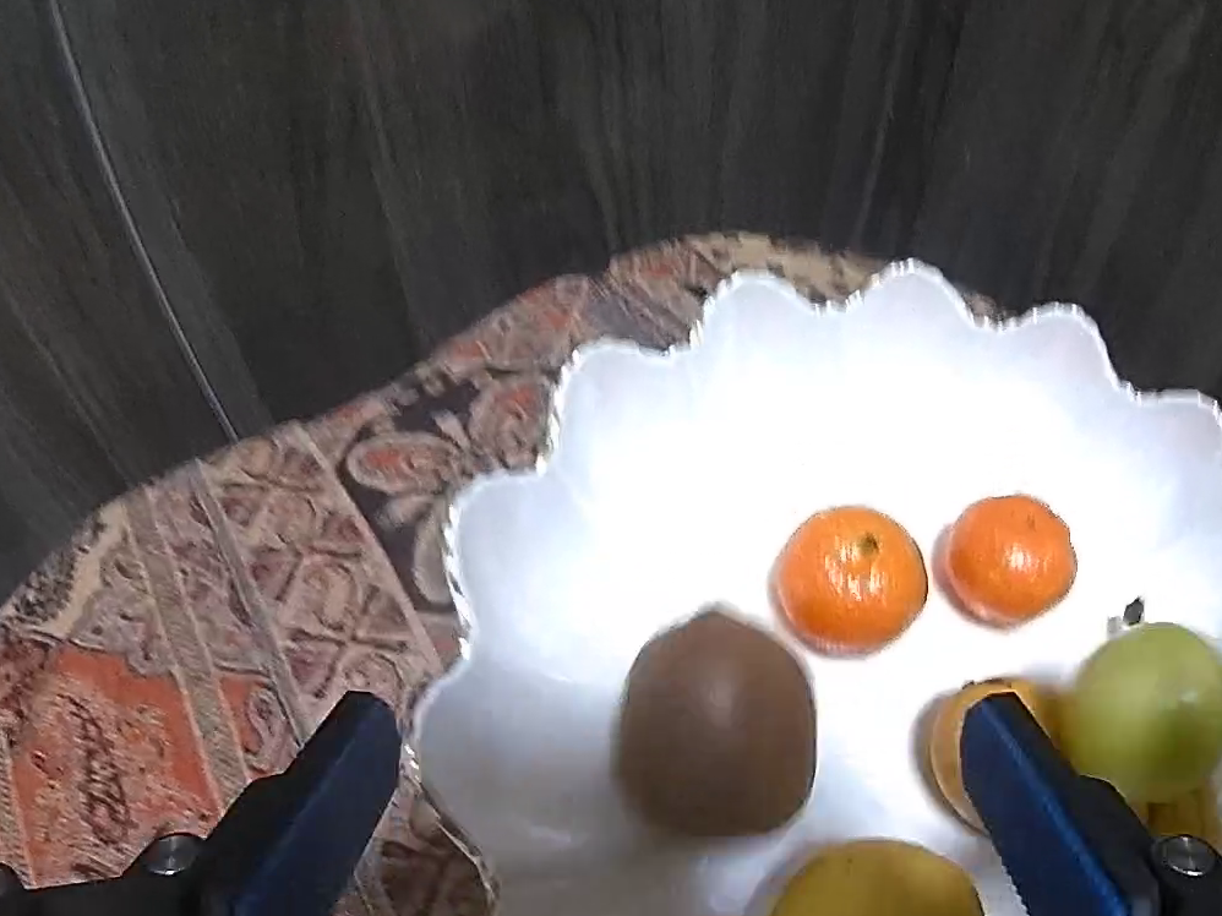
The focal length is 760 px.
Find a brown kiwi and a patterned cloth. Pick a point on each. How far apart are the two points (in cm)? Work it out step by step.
Brown kiwi: at (719, 713), depth ≈ 17.0 cm
Patterned cloth: at (174, 653), depth ≈ 22.5 cm
Offset across the image ≈ 19.3 cm
Depth offset = 22.5 − 17.0 = 5.5 cm
Total distance = √(offset across the image² + depth offset²) = √(19.3² + 5.5²) = 20.1 cm
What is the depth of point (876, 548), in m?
0.218
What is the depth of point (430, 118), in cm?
28.6
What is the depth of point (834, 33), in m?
0.377
